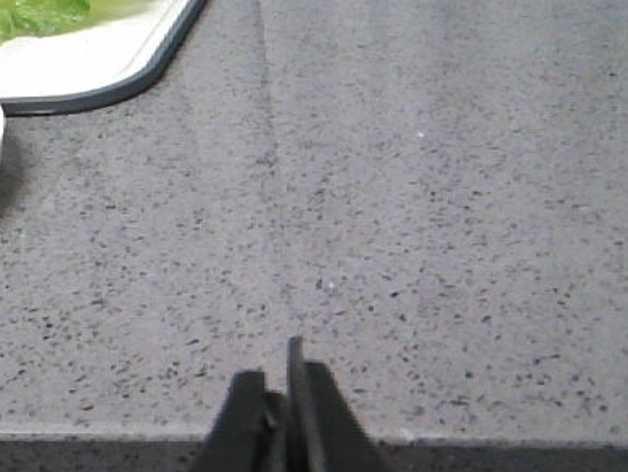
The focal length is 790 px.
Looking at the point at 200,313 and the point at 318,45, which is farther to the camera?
the point at 318,45

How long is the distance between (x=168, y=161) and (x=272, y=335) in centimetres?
12.5

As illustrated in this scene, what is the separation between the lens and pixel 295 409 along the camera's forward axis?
0.098 meters

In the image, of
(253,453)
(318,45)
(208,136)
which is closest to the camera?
(253,453)

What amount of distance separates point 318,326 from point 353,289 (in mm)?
20

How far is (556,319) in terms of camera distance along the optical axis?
229mm

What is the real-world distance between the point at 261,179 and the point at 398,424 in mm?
136

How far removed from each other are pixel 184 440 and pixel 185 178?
0.452 feet

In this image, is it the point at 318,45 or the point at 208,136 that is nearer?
the point at 208,136

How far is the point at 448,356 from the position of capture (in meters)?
0.219

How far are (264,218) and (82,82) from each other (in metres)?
0.159

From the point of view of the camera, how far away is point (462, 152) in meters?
0.317

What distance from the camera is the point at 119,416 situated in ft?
0.679

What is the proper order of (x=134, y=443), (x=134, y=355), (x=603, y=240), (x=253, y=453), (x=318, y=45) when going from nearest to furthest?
(x=253, y=453) < (x=134, y=443) < (x=134, y=355) < (x=603, y=240) < (x=318, y=45)

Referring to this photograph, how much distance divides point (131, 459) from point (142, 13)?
34.8 cm

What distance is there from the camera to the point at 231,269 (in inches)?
10.20

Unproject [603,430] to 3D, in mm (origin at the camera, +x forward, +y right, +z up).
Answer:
(195, 68, -46)

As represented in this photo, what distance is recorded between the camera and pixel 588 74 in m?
0.371

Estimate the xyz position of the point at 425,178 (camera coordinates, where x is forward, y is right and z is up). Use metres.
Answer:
(0.302, 0.042, 0.022)

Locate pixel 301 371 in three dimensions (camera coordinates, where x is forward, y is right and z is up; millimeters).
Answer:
(113, -2, -19)

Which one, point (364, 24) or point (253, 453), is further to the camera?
point (364, 24)

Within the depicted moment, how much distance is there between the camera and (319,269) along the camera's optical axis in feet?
0.840

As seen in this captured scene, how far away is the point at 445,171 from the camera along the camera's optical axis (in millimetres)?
304
